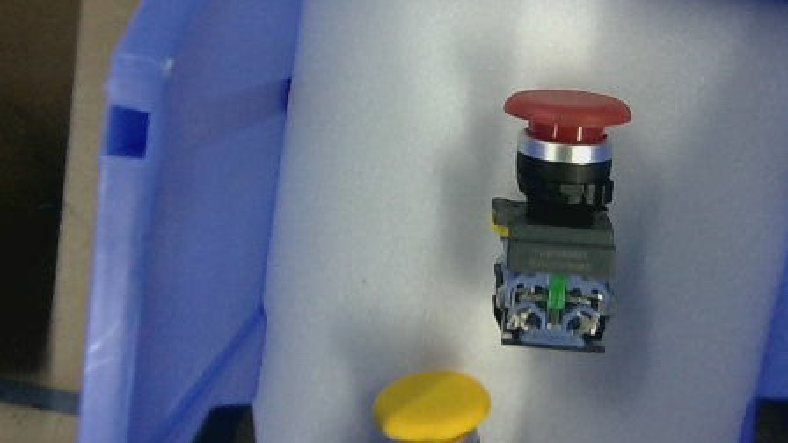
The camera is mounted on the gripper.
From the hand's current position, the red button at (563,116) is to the right.
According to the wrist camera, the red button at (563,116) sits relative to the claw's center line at 5.1 centimetres up.
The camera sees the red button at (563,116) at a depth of 24.0 centimetres.
